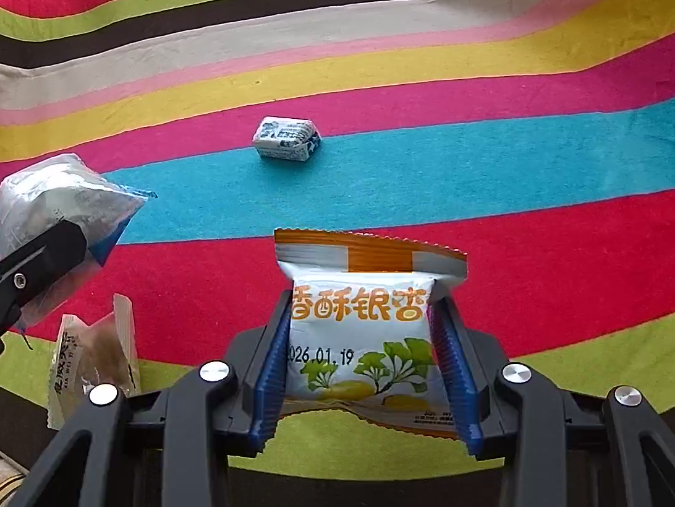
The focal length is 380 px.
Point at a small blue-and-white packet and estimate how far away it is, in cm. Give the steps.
Position in the image: (287, 138)
Opposite edges: (253, 137), (320, 142)
Apparent span = √((320 - 253)² + (142 - 137)²) = 67 px
True span ≈ 3.9 cm
Depth = focal length · true span / apparent span = 380 · 3.9 / 67 = 22.1 cm
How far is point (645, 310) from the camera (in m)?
0.13
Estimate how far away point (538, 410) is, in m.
0.06
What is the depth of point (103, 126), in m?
0.27
